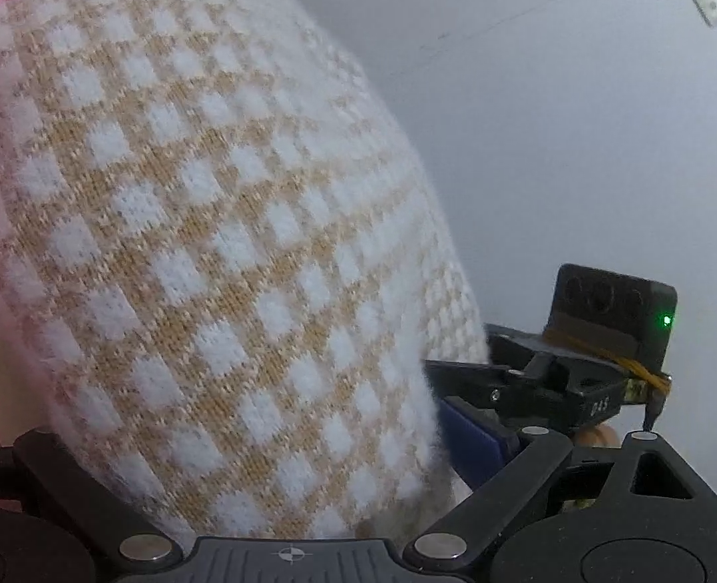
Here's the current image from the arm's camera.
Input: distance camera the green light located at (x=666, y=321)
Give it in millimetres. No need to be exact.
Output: 271 mm.
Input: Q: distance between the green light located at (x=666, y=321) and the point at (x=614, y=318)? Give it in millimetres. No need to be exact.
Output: 36 mm.
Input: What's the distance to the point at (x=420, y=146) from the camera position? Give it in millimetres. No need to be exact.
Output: 1009 mm.
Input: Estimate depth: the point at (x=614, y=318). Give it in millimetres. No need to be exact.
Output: 289 mm.
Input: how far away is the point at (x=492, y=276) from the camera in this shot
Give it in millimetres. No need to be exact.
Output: 1037 mm.
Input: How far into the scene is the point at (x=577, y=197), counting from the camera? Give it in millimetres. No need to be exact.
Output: 965 mm.
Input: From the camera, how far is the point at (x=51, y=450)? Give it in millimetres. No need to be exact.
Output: 81 mm.
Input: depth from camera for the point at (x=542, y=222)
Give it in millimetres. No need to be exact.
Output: 992 mm.
